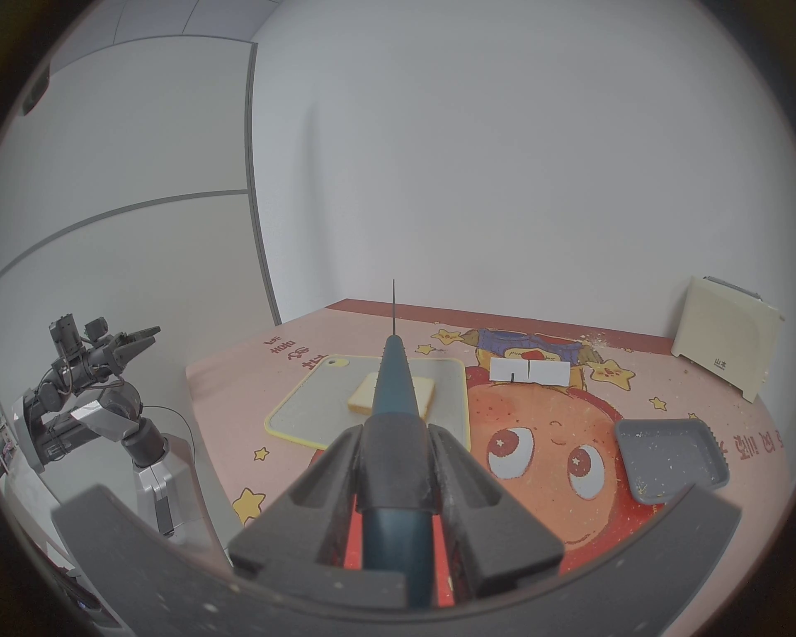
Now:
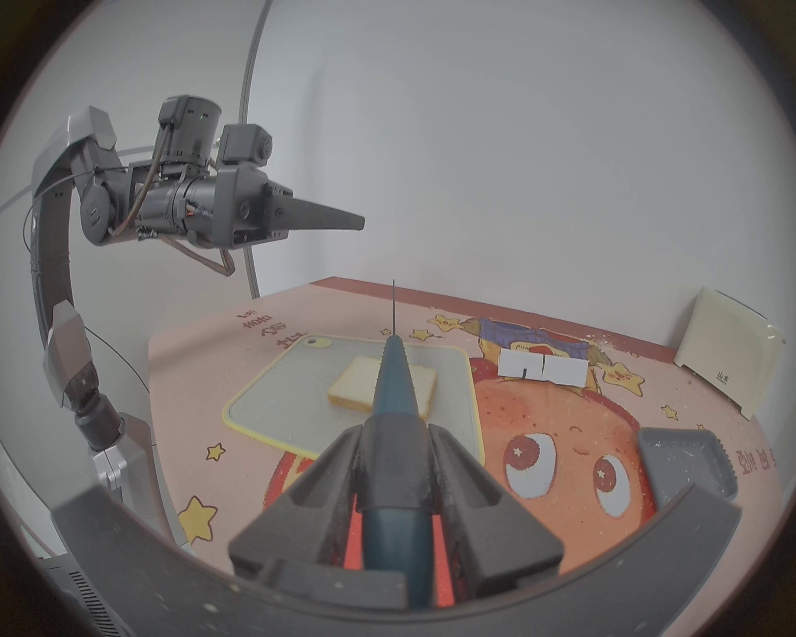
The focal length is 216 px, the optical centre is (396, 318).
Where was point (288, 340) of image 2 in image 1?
[312, 362]
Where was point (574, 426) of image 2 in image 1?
[554, 421]
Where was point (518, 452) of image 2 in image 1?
[500, 443]
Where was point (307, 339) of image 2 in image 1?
[328, 360]
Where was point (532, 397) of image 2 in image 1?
[519, 398]
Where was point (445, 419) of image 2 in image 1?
[441, 419]
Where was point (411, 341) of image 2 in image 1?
[416, 355]
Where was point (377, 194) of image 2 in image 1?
[379, 221]
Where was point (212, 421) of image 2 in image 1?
[256, 431]
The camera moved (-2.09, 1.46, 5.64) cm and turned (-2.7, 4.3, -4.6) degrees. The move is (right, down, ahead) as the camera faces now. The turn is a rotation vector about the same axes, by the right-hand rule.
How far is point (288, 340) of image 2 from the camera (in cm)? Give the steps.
Same point in image 1: (312, 362)
Lens distortion: small
Corrected for the turn = (312, 362) rotated by (2.7, -4.3, 4.6) degrees = (291, 345)
Parallax in y = 345 - 340 = 5 px, too small to triangulate
Estimated depth ≈ 33.2 cm
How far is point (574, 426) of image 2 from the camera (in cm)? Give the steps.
Same point in image 1: (554, 421)
Lens distortion: too large to triangulate
Estimated depth ≈ 16.6 cm
